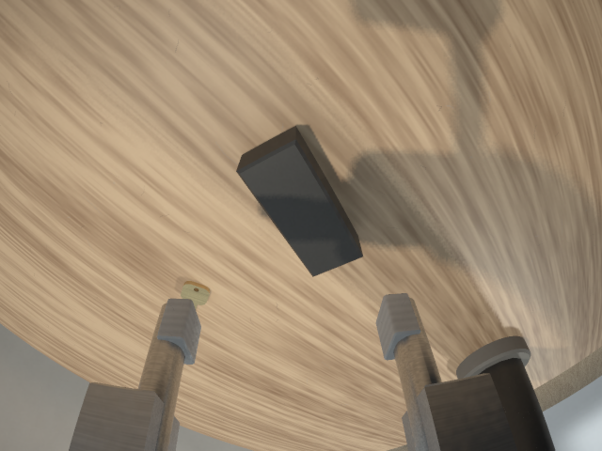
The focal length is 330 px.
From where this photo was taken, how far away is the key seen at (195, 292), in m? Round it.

0.22 m, roughly.

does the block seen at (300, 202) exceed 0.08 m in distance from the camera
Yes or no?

yes

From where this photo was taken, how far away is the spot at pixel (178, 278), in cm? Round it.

Approximately 22 cm.

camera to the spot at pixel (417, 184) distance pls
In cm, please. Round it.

The camera is 18 cm from the spot at pixel (417, 184).

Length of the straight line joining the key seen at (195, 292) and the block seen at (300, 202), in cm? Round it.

That's roughly 12 cm.

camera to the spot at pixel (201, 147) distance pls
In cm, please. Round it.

It's roughly 16 cm from the lens.

